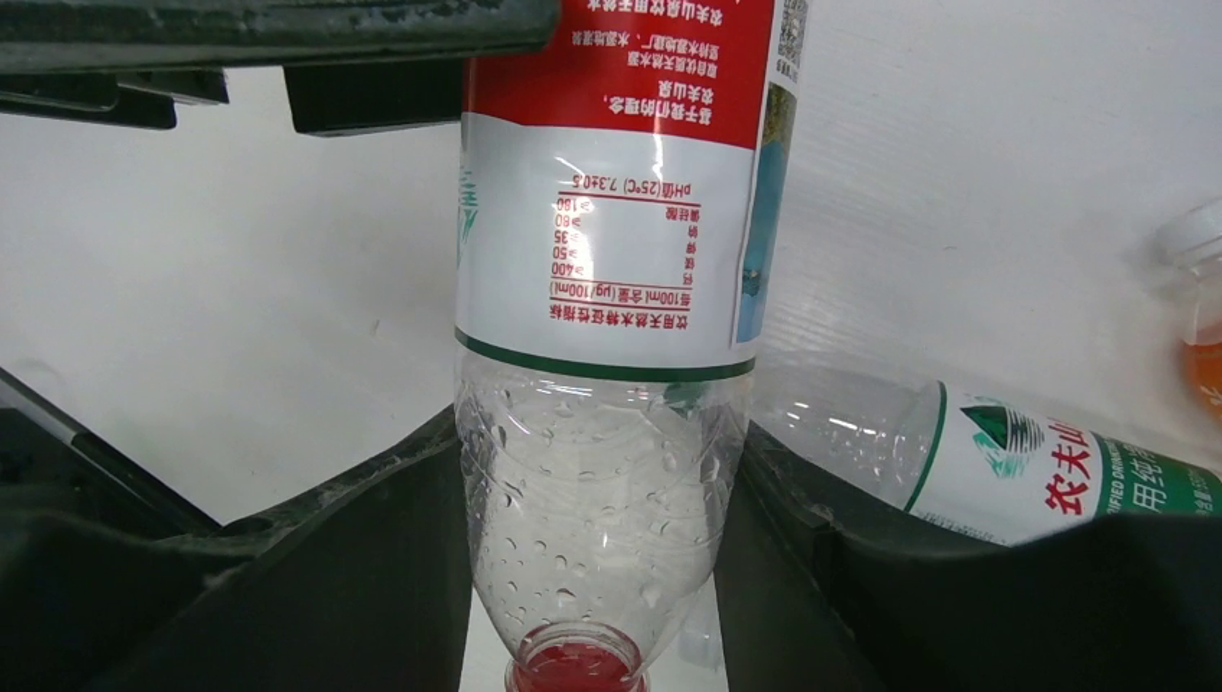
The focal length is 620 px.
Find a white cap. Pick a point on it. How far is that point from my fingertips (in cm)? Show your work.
Where the fingertips would meet: at (595, 420), depth ≈ 14.9 cm
White cap: at (1189, 234), depth ≈ 22.4 cm
Ahead = object depth - fingertip depth = 22.4 - 14.9 = 7.5 cm
Right of the fingertips ≈ 21.5 cm
Down from the fingertips ≈ -5.8 cm
Total distance = √(ahead² + right² + down²) = √(7.5² + 21.5² + (-5.8)²) = 23.5 cm
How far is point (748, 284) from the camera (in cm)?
9.9
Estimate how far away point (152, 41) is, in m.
0.064
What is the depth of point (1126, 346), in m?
0.259
